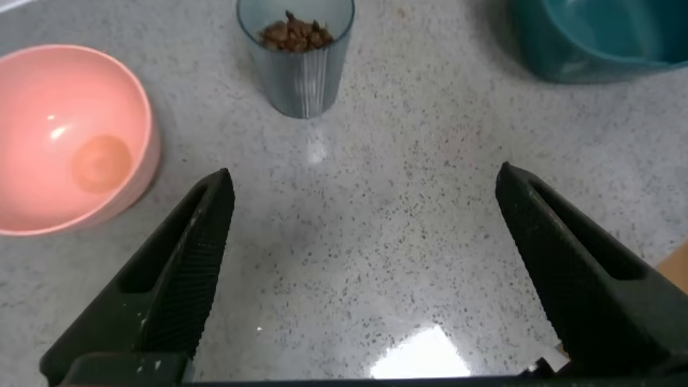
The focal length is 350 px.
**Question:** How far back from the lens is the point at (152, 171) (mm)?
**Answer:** ~281mm.

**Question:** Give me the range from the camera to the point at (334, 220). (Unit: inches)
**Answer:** ~12.3in.

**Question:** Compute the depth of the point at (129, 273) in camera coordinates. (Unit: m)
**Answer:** ~0.078m.

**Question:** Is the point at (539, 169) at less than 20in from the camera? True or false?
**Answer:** True.

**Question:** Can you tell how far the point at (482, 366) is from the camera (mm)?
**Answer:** ~287mm.

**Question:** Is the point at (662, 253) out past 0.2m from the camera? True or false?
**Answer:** True.

